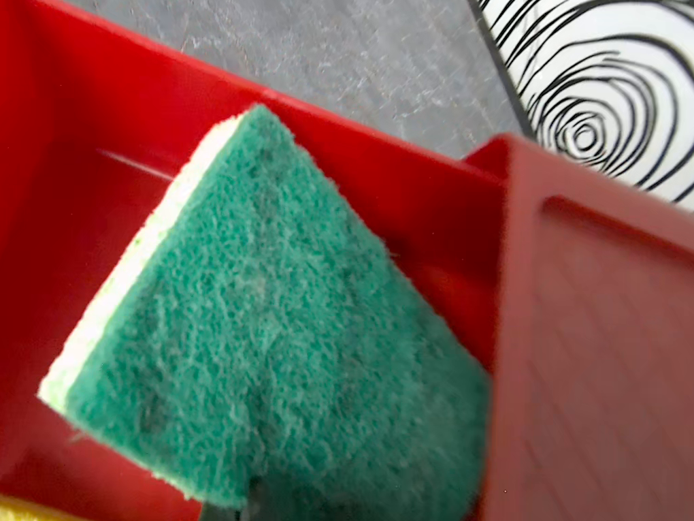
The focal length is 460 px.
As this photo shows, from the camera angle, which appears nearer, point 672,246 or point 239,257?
point 239,257

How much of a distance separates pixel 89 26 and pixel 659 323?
0.140 metres

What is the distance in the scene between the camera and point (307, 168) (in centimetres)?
11.0

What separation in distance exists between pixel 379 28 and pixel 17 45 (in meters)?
0.360

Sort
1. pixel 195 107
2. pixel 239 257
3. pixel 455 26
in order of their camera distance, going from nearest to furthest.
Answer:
pixel 239 257
pixel 195 107
pixel 455 26

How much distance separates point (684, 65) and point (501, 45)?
14.9cm

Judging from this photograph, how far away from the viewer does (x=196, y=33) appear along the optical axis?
0.334 metres

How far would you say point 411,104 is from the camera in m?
0.405

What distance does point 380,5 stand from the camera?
1.370 ft

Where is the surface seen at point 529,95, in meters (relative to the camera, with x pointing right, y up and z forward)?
(0.164, 0.147, 0.484)

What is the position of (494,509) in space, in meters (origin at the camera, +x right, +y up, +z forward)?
(0.024, -0.039, 0.088)

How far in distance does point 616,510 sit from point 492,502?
28 mm

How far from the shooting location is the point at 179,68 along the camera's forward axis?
102 millimetres

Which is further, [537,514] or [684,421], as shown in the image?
[684,421]

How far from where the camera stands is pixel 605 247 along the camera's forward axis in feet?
0.384

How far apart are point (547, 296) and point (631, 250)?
1.09 inches

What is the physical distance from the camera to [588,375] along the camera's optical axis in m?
0.106

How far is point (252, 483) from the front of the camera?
8.8 cm

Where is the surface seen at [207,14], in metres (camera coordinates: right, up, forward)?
(-0.111, 0.183, 0.342)

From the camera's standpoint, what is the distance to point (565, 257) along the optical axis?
4.37 inches

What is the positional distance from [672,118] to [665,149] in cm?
2.2

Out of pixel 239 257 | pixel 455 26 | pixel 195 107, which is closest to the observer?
pixel 239 257
